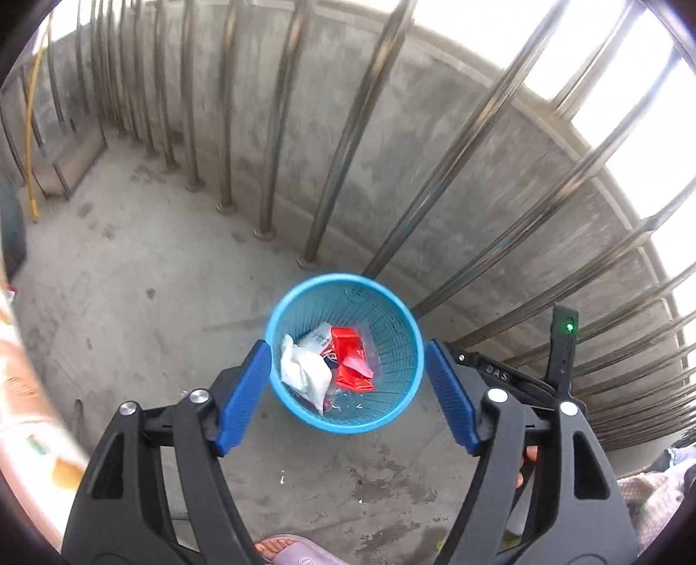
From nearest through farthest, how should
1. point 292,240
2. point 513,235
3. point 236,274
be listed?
point 513,235 → point 236,274 → point 292,240

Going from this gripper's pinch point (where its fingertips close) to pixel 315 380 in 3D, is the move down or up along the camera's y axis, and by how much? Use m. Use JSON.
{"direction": "down", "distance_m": 0.118}

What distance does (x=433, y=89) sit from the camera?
36.5 cm

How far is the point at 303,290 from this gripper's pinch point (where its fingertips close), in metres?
0.29

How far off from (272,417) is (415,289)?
516 mm

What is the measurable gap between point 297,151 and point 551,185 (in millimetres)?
578

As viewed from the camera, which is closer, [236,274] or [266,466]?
[266,466]

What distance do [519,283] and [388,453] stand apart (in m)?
0.52

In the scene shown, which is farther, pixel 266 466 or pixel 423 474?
pixel 423 474

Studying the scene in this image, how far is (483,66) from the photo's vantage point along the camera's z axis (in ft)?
0.94

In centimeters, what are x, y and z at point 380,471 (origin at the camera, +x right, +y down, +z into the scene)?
(7.3, 44.8, 49.7)

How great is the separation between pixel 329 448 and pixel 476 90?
0.75m

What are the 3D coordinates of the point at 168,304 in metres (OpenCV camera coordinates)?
(-0.433, 0.063, 0.535)

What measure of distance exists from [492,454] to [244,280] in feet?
2.13

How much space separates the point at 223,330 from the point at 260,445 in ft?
0.89

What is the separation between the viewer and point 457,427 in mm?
71

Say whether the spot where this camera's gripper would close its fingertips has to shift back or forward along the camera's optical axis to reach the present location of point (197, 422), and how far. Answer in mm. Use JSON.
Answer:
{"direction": "back", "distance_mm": 73}

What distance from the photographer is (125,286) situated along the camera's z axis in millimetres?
508

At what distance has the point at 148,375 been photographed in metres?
0.44

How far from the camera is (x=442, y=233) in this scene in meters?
0.59

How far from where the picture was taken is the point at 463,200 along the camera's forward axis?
503mm

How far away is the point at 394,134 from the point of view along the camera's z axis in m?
0.47

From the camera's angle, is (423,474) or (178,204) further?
(178,204)

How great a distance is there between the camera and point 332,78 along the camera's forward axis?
42.3 centimetres

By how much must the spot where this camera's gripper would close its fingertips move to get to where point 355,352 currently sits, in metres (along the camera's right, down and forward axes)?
(0.010, 0.084, 0.283)

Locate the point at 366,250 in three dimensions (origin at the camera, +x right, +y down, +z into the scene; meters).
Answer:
(0.048, -0.076, 0.755)

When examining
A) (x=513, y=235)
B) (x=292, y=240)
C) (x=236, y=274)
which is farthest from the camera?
(x=292, y=240)
